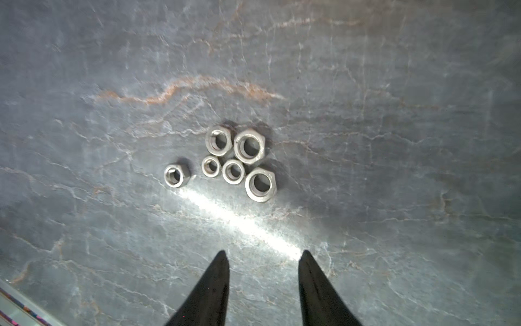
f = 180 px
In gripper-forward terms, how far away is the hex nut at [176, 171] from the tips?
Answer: roughly 7.5 centimetres
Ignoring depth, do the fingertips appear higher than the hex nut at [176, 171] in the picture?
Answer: no
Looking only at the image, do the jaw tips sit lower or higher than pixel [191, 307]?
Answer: higher
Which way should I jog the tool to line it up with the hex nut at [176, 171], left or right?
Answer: left
